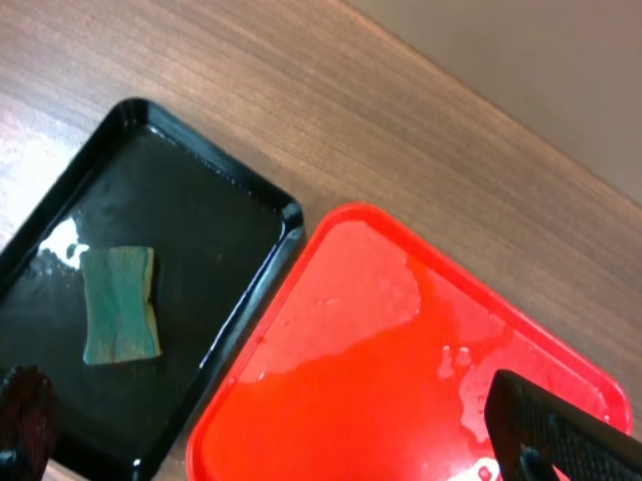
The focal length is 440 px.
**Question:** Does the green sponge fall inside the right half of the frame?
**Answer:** no

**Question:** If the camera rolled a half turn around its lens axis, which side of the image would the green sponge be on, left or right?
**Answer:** right

